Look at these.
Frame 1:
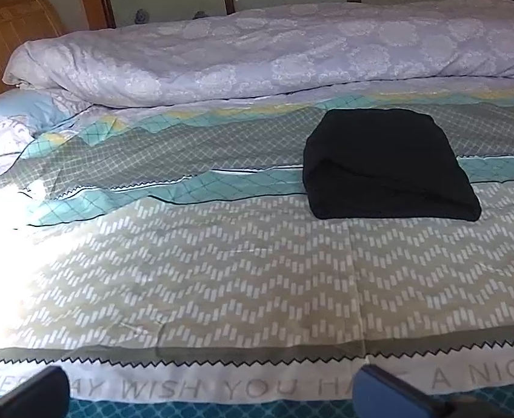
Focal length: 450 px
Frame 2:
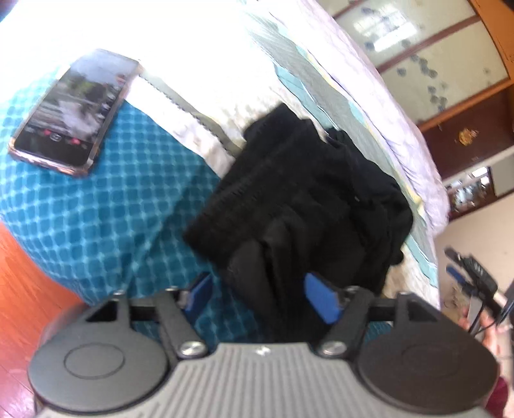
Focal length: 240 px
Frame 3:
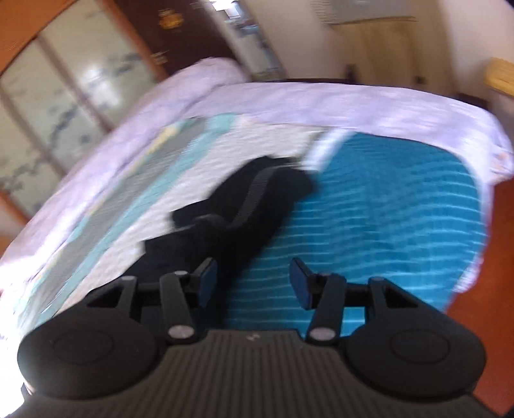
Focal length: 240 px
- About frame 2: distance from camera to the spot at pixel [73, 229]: 12 centimetres
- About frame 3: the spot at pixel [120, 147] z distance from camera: 91 centimetres
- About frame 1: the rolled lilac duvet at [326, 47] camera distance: 107 centimetres
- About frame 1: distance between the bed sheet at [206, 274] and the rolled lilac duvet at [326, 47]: 82 centimetres
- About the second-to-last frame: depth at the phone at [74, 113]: 13 centimetres
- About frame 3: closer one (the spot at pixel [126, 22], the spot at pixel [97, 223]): the spot at pixel [97, 223]
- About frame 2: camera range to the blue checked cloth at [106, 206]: 14 centimetres
